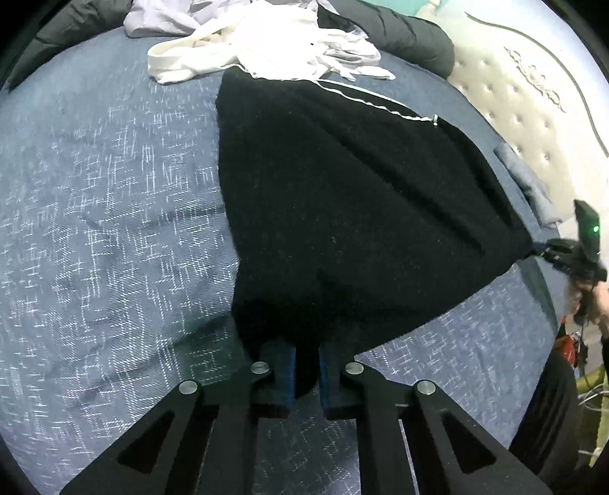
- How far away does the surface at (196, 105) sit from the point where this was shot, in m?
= 0.170
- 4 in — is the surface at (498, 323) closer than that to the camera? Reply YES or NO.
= NO
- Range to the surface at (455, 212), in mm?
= 208
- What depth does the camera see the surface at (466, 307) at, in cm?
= 19.3
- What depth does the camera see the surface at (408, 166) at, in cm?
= 20.8
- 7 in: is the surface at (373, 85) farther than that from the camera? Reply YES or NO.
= YES
